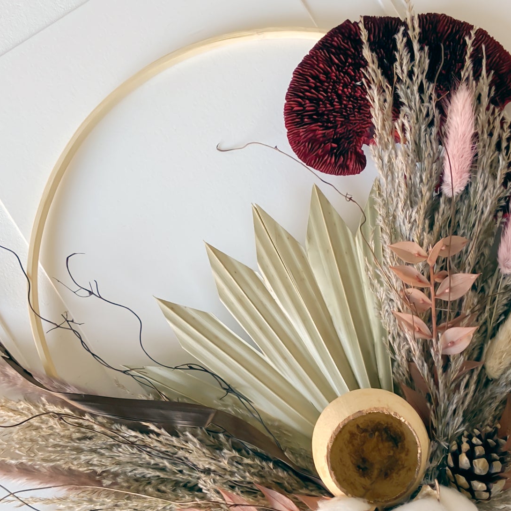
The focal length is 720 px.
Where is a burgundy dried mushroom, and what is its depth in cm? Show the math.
Location: (343, 89)
Edges: (284, 119), (495, 42)
Size in pixels = sqrt((495 - 284)^2 + (119 - 42)^2) = 225 px
Actual size: about 15.9 cm
Depth = focal length * actual size / size in pixels = 720 * 15.9 / 225 = 50.9 cm
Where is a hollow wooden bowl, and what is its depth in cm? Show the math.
Location: (371, 446)
Edges: (326, 407), (416, 488)
Size in pixels = sqrt((416 - 326)^2 + (488 - 407)^2) = 121 px
Actual size: about 7.5 cm
Depth = focal length * actual size / size in pixels = 720 * 7.5 / 121 = 44.6 cm
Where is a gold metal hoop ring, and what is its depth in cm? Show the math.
Location: (94, 122)
Edges: (29, 317), (246, 30)
Size in pixels = sqrt((246 - 29)^2 + (317 - 30)^2) = 360 px
Actual size: about 26.3 cm
Depth = focal length * actual size / size in pixels = 720 * 26.3 / 360 = 52.6 cm
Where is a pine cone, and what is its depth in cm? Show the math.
Location: (478, 463)
Edges: (473, 499), (483, 428)
Size in pixels = sqrt((483 - 473)^2 + (499 - 428)^2) = 72 px
Actual size: about 4.6 cm
Depth = focal length * actual size / size in pixels = 720 * 4.6 / 72 = 46.0 cm
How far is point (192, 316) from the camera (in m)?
0.52
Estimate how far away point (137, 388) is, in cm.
53.3
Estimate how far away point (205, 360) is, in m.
0.52
